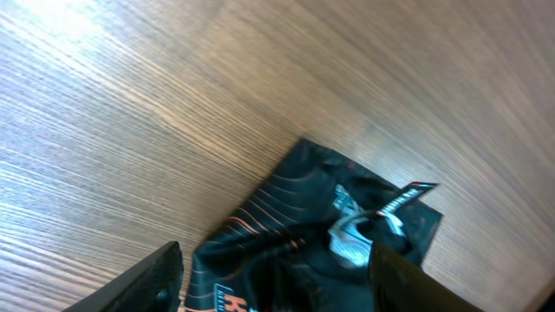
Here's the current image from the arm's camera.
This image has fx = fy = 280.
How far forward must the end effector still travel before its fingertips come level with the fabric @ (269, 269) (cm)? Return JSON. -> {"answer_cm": 12}
